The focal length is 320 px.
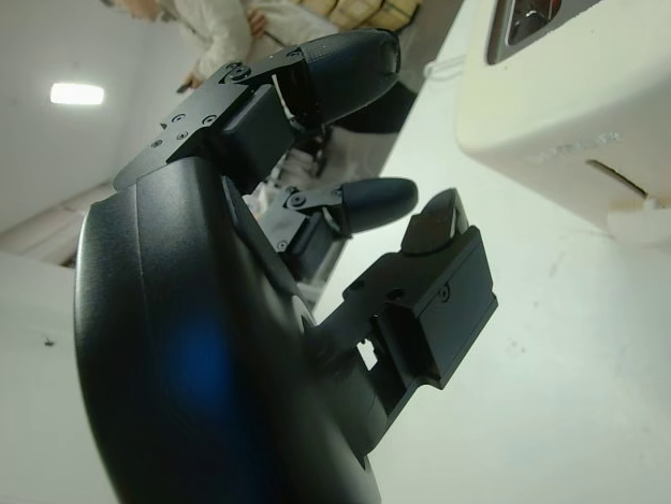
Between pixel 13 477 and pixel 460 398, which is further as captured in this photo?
pixel 13 477

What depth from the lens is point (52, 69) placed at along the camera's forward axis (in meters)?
2.742

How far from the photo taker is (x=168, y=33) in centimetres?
324.5

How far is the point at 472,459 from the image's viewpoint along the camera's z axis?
27.0cm

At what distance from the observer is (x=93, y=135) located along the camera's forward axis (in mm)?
3526

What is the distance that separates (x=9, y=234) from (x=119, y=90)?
1921mm

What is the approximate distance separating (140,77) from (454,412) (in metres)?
4.602

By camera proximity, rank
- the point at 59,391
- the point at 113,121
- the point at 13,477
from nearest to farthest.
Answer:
the point at 13,477
the point at 59,391
the point at 113,121

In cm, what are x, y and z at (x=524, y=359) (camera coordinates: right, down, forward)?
(15.0, 8.5, 26.1)

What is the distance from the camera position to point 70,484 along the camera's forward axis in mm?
1770

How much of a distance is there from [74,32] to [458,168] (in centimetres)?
393.7

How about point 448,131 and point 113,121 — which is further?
point 113,121

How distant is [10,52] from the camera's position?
237.0 cm

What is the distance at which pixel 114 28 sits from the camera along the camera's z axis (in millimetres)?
2998

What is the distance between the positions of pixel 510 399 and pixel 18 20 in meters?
3.896

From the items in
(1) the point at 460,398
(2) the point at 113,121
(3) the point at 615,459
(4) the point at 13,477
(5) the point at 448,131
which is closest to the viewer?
(3) the point at 615,459

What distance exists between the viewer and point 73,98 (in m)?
3.074

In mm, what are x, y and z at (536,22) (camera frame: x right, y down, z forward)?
(106, -121, 166)

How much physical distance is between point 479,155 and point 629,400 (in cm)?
18.0

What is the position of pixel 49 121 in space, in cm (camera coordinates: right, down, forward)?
(-284.9, -129.5, 300.0)

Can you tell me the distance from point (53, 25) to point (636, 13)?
399.2 cm

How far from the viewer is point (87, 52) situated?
292.1 cm

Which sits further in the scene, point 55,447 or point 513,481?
point 55,447
